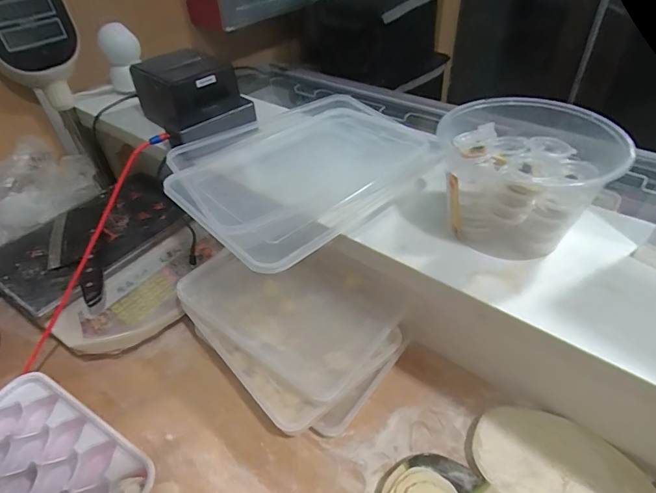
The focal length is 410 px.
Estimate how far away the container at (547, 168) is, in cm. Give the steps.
Edge pixels: (443, 158), (635, 158)
True size ≈ 19.8 cm
Size in the image = 635 − 443 = 192 px
Distance = focal length × true size / size in the image = 410 × 19.8 / 192 = 42.3 cm
